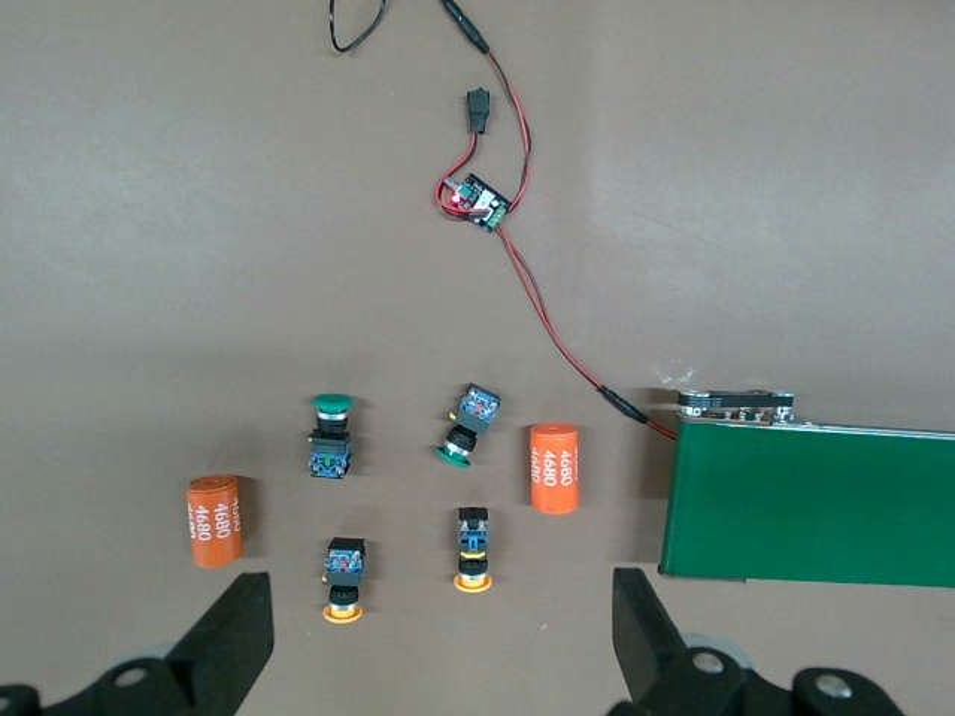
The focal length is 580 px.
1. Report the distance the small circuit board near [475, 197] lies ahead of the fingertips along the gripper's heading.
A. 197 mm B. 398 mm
B
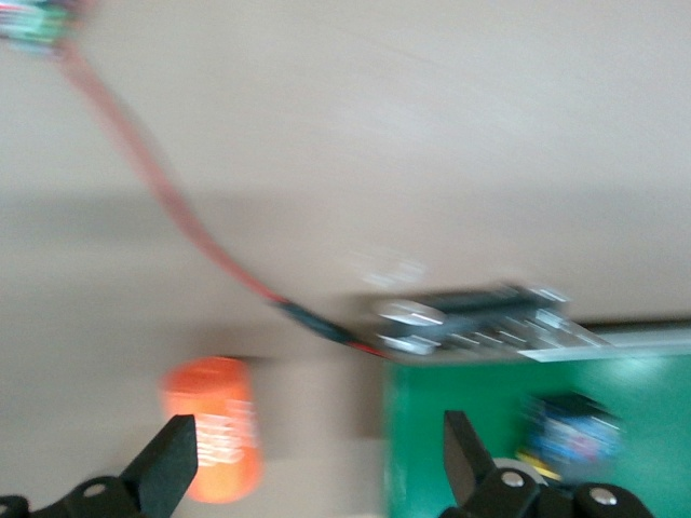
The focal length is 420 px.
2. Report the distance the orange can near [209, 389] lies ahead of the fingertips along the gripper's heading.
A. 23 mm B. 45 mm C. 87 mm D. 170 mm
C
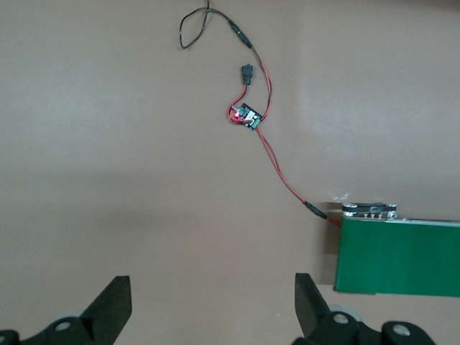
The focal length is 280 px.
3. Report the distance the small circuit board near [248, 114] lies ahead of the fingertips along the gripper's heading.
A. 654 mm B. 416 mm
B
